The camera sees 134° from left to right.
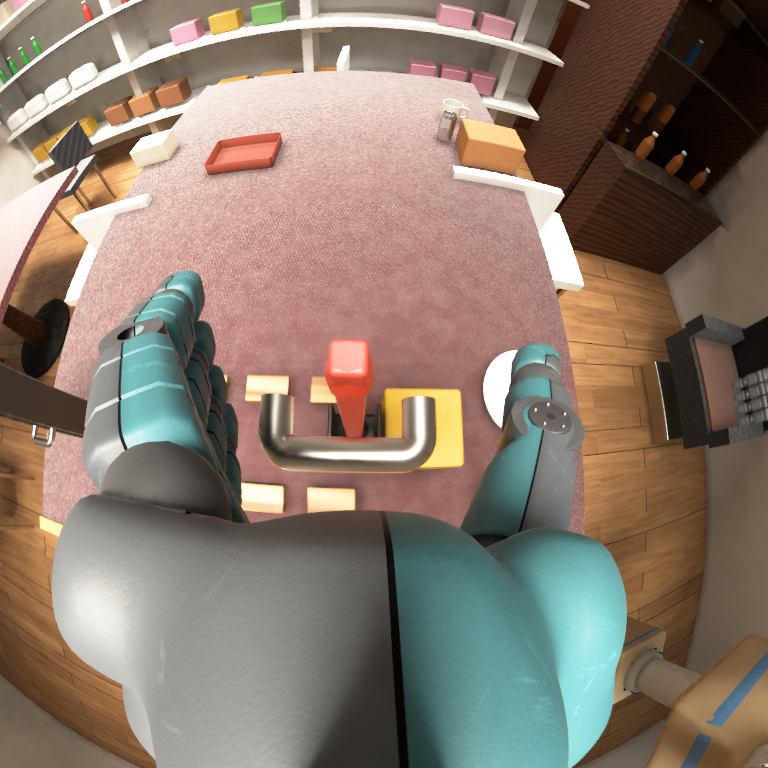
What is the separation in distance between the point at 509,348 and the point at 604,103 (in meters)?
1.816

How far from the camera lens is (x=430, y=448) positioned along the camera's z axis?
193 millimetres

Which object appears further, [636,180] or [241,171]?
[636,180]

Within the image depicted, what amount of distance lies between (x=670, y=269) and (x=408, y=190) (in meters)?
2.515

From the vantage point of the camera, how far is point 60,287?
1.542 m

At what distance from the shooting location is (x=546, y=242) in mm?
1255

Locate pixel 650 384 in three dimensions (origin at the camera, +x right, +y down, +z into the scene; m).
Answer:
(1.672, 0.003, 1.591)

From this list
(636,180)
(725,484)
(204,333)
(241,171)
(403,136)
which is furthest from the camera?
(725,484)

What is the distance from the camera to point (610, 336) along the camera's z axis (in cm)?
172.0

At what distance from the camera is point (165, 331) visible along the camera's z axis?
87 millimetres

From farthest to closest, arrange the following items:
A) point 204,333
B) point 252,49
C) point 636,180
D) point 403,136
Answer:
point 252,49, point 636,180, point 403,136, point 204,333

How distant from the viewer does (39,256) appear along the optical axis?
1610 mm

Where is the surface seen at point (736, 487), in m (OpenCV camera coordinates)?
(2.398, 0.704, 1.219)

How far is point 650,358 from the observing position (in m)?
1.714

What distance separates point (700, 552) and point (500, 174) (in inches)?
108.17

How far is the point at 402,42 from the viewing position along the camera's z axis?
152.6 cm

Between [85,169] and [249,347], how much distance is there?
244.0cm

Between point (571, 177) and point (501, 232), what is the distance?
55.66 inches

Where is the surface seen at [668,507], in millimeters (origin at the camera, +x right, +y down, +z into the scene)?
(1820, 790, 1440)

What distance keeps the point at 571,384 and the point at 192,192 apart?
53.39 inches

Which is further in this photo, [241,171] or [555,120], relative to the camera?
[555,120]

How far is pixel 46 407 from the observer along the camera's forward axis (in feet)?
1.140
